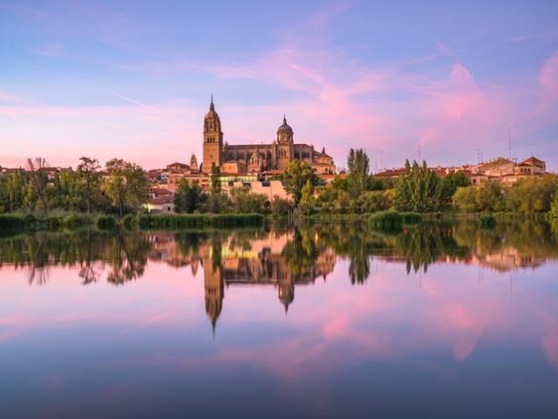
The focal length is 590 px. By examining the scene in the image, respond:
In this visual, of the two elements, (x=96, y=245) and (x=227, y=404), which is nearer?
(x=227, y=404)

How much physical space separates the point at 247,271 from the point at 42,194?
1745 inches

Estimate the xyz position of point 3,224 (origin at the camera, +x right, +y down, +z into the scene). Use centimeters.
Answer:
(-1954, 109, 4230)

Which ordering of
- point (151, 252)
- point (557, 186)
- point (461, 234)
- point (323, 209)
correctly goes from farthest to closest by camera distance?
point (323, 209) > point (557, 186) > point (461, 234) > point (151, 252)

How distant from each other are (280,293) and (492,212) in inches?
2089

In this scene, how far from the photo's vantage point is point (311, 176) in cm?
7264

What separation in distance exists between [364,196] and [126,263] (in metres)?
47.2

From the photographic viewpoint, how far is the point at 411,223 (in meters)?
47.1

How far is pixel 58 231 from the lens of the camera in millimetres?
38160

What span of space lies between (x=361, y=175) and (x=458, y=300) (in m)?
56.5

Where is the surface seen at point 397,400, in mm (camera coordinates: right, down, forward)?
(1058, 1706, 5283)

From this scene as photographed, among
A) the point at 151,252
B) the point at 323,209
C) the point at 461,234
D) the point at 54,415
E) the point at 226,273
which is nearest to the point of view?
the point at 54,415

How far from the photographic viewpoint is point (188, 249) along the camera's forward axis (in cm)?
2291

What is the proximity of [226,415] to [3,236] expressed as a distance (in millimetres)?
31623

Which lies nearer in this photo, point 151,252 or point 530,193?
point 151,252

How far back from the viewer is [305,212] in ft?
214

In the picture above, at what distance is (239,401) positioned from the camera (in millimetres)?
5294

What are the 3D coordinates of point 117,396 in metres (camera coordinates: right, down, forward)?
(-1.49, 1.73, 5.49)

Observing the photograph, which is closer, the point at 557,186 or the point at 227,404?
the point at 227,404

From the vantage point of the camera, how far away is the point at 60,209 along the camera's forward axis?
5119 cm

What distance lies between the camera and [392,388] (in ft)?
18.3

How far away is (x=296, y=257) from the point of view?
61.2ft

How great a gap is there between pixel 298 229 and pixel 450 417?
120 ft
